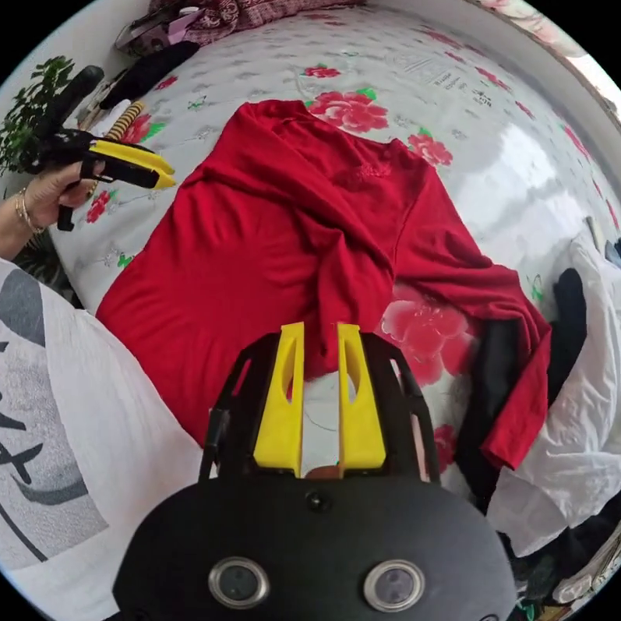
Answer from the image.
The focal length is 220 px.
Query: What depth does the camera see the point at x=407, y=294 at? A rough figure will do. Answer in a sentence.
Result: The depth of the point at x=407, y=294 is 25 centimetres.
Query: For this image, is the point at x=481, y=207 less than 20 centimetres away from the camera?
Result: No
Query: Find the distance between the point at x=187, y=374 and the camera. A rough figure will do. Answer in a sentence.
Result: Seen from the camera, the point at x=187, y=374 lies at a depth of 24 centimetres.
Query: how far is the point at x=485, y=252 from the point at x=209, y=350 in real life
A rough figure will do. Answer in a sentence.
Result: Measured in 3D, the distance from the point at x=209, y=350 to the point at x=485, y=252 is 39 centimetres.
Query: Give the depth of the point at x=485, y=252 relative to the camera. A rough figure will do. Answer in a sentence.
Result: Measured from the camera, the point at x=485, y=252 is 25 centimetres away.
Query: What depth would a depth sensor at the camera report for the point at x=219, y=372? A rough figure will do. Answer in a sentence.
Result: The camera is separated from the point at x=219, y=372 by 24 centimetres.
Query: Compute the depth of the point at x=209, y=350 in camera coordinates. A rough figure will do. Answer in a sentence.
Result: The distance between the lens and the point at x=209, y=350 is 25 centimetres.
